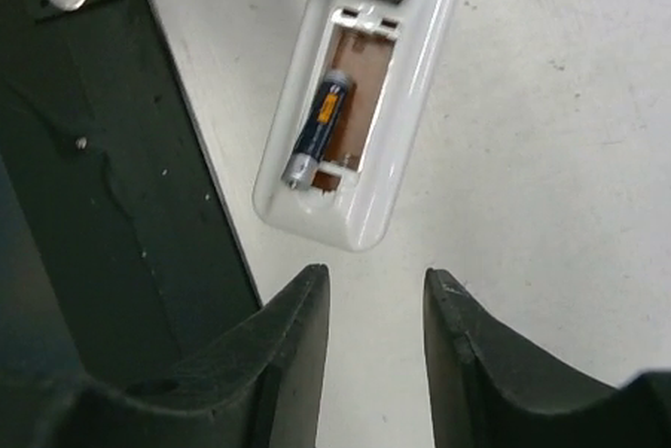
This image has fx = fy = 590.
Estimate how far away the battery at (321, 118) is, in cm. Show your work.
True span ~ 4.1 cm
Edge pixels: (293, 187), (341, 72)
Span in the image = sqrt((341 - 293)**2 + (187 - 72)**2) = 125 px
Distance from the camera = focal length * true span / span in the image = 590 * 4.1 / 125 = 19.4 cm
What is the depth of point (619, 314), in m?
0.45
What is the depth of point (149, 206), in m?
0.42
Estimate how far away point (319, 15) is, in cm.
19.4
